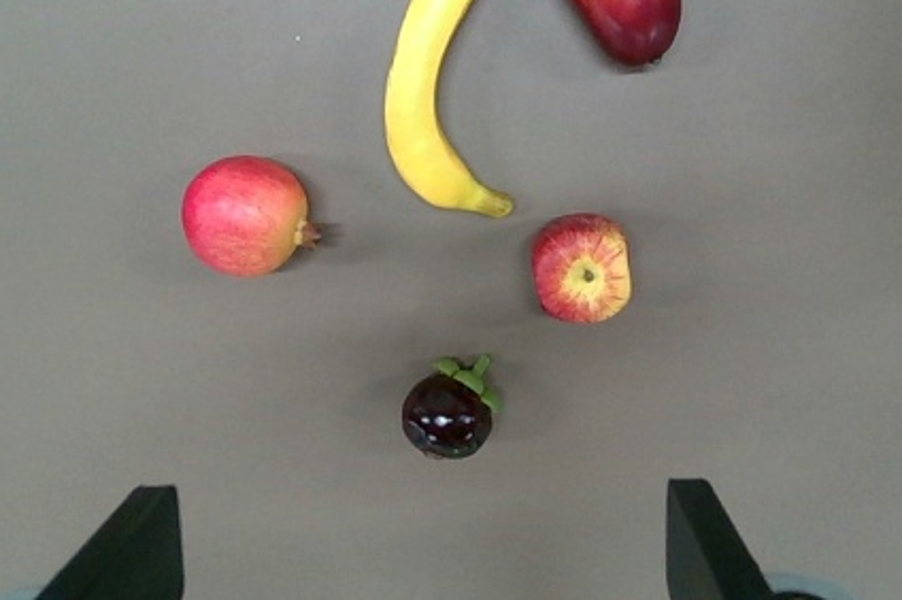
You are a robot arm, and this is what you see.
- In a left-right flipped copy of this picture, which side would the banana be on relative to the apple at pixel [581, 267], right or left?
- right
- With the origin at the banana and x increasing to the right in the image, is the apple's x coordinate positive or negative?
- positive
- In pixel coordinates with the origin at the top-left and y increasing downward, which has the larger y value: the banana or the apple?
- the apple
